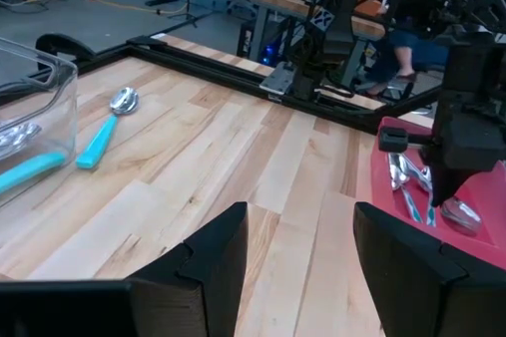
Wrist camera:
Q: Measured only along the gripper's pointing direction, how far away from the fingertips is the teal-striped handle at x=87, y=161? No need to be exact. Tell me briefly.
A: Close to 244 mm.
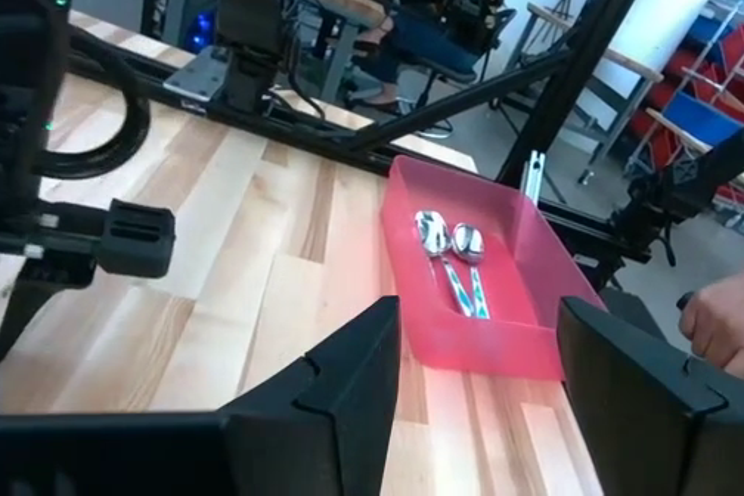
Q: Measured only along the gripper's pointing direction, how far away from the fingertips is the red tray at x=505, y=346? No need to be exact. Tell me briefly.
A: Close to 238 mm.
